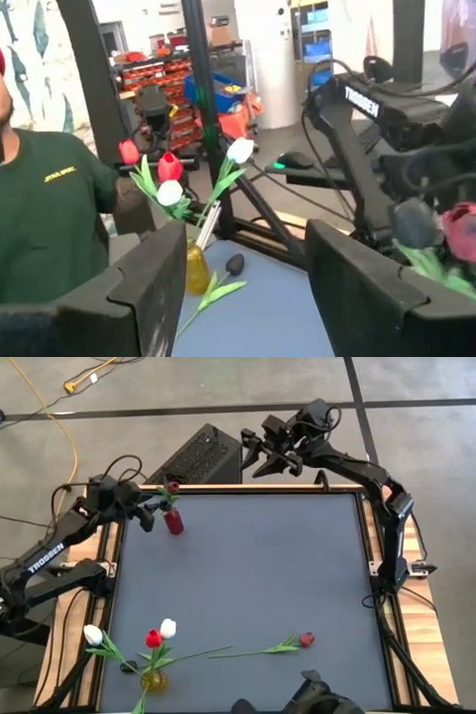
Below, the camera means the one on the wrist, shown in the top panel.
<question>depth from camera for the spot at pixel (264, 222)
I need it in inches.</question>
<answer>About 36.0 inches</answer>
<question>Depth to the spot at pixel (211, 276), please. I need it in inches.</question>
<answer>About 29.5 inches</answer>
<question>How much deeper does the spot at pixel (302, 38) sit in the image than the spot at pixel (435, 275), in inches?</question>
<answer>About 169.8 inches</answer>
